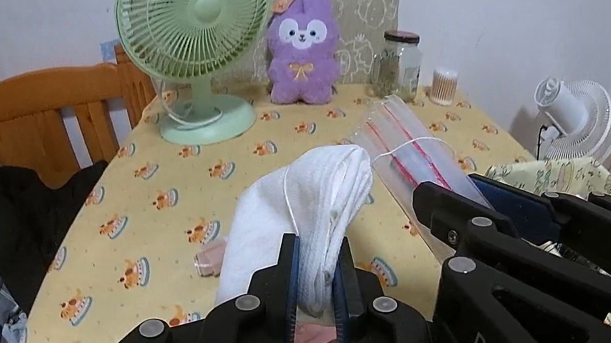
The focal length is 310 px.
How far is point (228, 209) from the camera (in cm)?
34.4
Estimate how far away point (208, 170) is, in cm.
40.5
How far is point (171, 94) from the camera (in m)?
0.64
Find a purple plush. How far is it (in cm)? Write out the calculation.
Location: (303, 35)
Endpoints: (269, 49), (336, 48)
Apparent span = √((336 − 269)² + (49 − 48)²) = 67 px
Physical span ≈ 13.0 cm
Distance = focal length × physical span ÷ apparent span = 310 × 13.0 ÷ 67 = 60.1 cm
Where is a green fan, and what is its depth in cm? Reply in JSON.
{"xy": [194, 0], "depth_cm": 31.4}
